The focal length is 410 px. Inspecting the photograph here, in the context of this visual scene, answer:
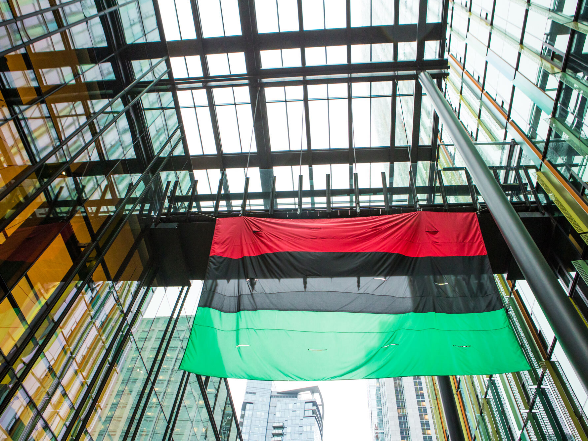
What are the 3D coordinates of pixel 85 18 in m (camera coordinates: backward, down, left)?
(-11.85, -5.89, 6.07)

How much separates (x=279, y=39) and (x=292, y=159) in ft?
19.8

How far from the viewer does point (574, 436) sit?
423 inches

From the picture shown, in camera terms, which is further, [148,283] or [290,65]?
[290,65]

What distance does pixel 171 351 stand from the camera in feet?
48.3

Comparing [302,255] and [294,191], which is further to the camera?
[294,191]

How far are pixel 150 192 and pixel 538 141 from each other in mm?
12723

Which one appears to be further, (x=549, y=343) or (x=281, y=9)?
(x=281, y=9)

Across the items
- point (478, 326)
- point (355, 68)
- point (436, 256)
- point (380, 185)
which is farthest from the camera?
point (355, 68)

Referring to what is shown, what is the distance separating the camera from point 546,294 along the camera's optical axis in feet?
16.6

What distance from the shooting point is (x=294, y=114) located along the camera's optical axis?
2114cm

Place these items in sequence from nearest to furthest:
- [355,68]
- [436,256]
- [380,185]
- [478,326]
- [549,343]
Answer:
[478,326] < [436,256] < [549,343] < [380,185] < [355,68]

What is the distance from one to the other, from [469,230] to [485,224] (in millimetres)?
1933

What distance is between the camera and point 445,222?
36.8ft

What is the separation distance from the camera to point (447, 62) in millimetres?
18686

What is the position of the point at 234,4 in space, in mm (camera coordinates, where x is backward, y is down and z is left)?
(-18247, -9699, 2655)

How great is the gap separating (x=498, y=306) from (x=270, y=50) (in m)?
15.4

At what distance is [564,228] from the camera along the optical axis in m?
11.8

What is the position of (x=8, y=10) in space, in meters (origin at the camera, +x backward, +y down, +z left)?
(-8.57, -4.42, 6.00)

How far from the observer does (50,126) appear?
31.4ft

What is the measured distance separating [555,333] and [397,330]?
441cm

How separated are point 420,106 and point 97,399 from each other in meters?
18.4

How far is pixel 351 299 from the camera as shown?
969cm
